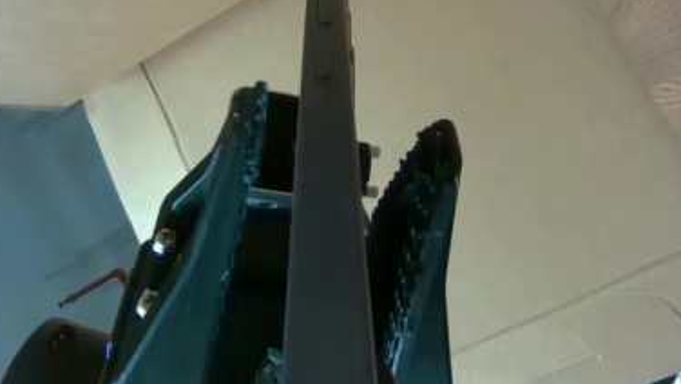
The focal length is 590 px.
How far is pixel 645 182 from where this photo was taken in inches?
34.18

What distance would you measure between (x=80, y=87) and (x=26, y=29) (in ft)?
0.620

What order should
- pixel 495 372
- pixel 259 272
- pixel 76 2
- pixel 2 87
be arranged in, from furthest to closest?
pixel 495 372
pixel 2 87
pixel 76 2
pixel 259 272

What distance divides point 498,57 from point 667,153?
0.915 feet

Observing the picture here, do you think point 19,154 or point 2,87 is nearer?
point 2,87

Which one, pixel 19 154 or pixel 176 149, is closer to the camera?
pixel 176 149

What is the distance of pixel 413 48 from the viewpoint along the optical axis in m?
0.874

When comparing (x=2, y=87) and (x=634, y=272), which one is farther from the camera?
(x=634, y=272)

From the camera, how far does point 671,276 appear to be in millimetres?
883

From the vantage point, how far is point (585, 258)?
0.895 m

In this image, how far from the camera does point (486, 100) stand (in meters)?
0.877

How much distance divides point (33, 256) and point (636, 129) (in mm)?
2769

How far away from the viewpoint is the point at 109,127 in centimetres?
90.8

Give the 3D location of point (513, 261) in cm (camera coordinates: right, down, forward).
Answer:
(26.6, 10.7, 90.6)

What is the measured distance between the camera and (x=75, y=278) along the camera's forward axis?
2.950 m

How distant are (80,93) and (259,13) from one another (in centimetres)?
27.3

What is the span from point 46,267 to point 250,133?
3078 mm

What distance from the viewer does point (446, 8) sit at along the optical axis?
2.827 ft

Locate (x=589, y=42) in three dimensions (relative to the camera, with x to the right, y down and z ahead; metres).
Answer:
(0.364, -0.218, 0.846)

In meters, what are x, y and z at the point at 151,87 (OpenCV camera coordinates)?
(-0.288, -0.159, 0.891)

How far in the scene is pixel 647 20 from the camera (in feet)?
2.157

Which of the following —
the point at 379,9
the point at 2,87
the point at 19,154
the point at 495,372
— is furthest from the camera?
the point at 19,154

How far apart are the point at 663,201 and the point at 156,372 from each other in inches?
35.37
